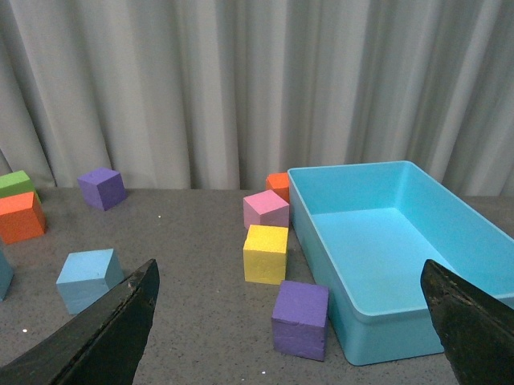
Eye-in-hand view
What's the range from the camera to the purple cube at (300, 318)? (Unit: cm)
34.4 cm.

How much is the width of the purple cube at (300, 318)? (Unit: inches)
2.3 in.

